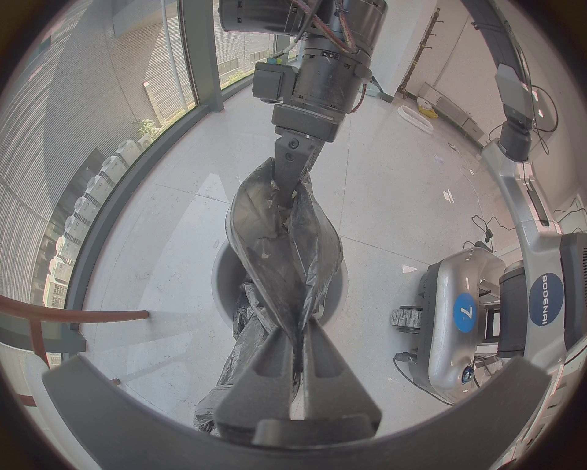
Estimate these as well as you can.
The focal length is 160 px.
So how far away from us is the spot at <219, 300> in this picture, in inches?
9.0 inches.
The spot at <426, 329> or the spot at <194, 122>, which one's closer?
The spot at <426, 329>.
I'd like the distance from the camera to the spot at <371, 319>. I need it in inches.
18.2 inches.
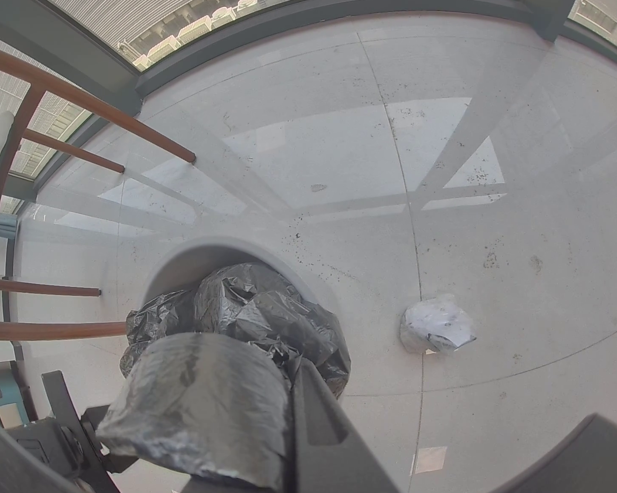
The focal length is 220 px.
So how far away from us is the spot at <477, 330> in this picture, in inches?
12.8 inches.
The spot at <206, 131> or the spot at <339, 95>, which one's closer?
The spot at <339, 95>.
I'd like the distance from the camera to the spot at <110, 256>. I need it in inches.
21.0 inches.
